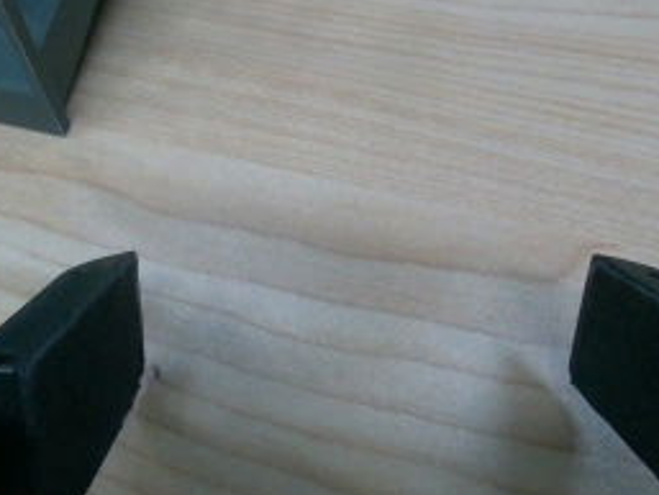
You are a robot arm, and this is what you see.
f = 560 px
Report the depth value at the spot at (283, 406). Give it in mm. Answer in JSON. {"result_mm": 104}
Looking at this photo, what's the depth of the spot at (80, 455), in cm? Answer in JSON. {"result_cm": 7.1}
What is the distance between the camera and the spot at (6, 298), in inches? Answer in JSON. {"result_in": 4.4}
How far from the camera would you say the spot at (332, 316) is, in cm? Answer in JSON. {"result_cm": 11.4}
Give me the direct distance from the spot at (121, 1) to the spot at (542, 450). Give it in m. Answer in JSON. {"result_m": 0.158}
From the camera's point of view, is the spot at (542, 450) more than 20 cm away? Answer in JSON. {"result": false}
